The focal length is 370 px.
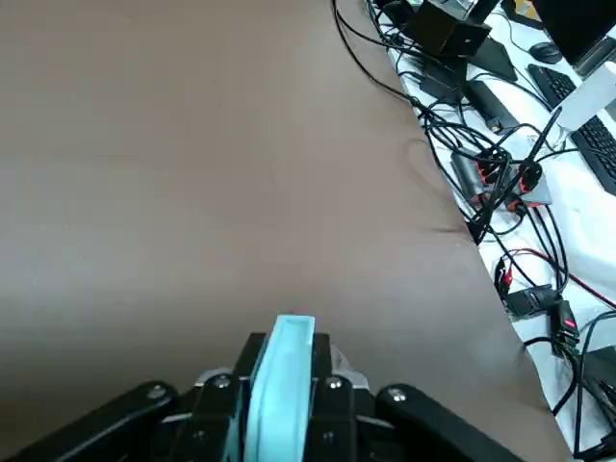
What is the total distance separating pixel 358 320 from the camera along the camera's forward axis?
40.3 centimetres

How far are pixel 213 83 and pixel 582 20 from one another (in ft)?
2.393

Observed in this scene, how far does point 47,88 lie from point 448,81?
0.659m

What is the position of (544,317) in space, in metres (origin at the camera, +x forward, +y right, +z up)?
(0.508, 0.322, -0.111)

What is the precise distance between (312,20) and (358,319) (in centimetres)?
60.0

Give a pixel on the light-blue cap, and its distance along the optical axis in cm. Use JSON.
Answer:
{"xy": [278, 386], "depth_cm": 12.0}

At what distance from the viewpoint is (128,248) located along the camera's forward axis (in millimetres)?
359

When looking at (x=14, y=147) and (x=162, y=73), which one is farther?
(x=162, y=73)

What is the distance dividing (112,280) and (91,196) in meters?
0.097

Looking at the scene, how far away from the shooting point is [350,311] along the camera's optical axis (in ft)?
1.331

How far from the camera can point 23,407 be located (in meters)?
0.270

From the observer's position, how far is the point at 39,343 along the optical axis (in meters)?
0.294

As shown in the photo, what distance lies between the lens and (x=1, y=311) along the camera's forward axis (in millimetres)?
297

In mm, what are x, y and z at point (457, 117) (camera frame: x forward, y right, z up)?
(713, 284, 227)

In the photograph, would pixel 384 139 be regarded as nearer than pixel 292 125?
No

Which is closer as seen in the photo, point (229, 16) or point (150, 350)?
point (150, 350)

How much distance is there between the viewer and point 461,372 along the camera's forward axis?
0.412 meters

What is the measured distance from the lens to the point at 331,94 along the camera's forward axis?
60.8 centimetres
